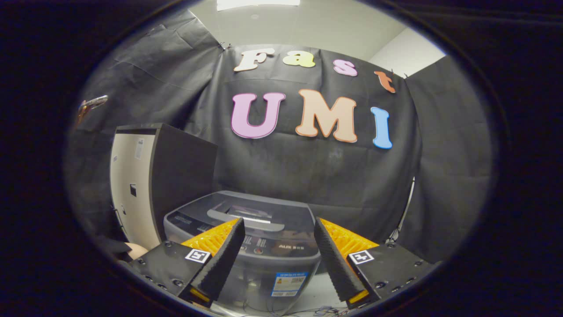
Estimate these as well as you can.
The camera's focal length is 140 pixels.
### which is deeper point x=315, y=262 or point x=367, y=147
Point x=367, y=147.

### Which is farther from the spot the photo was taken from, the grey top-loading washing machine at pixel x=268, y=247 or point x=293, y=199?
Point x=293, y=199.

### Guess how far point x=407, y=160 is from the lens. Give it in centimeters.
Approx. 66.2 centimetres.

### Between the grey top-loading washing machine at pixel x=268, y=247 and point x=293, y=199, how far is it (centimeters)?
Approx. 45.5 centimetres.

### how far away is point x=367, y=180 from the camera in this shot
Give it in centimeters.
Approx. 67.4 centimetres.

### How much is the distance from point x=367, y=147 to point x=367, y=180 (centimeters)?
Approx. 20.5 centimetres.

